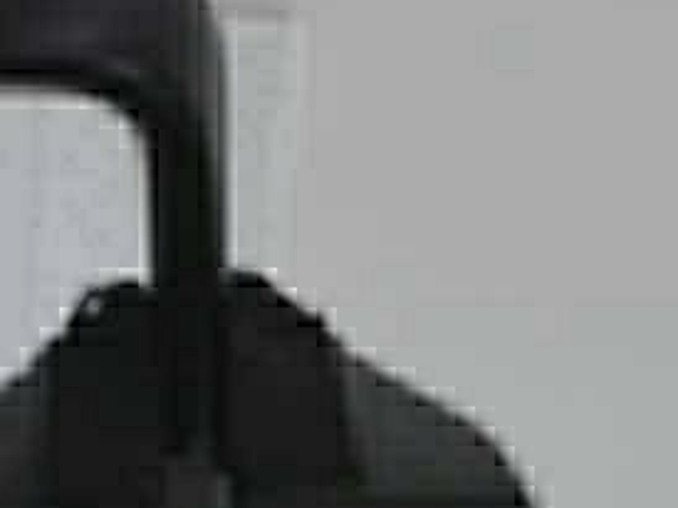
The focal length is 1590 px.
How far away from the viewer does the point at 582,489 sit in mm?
581

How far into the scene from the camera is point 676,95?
54.4 centimetres

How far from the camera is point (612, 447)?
57.5 cm

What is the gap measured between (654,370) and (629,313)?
0.022 meters

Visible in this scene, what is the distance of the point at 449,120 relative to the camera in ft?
1.833

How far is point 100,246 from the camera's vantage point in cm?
59.0

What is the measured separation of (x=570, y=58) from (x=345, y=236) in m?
0.102

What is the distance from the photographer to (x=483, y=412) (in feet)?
1.904

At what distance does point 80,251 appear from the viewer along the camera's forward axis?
0.591 metres

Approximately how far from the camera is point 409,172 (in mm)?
565

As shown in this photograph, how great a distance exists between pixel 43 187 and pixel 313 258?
0.104m

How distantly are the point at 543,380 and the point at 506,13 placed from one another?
131 mm

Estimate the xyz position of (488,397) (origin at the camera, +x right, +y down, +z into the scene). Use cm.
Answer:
(5.4, 5.2, 57.8)

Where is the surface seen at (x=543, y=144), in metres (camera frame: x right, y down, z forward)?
(0.071, -0.038, 0.555)

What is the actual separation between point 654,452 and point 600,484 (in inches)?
0.91

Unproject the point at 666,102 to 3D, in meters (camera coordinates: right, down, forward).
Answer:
(0.112, -0.052, 0.545)

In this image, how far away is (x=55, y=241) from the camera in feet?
1.943

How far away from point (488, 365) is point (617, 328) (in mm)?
48
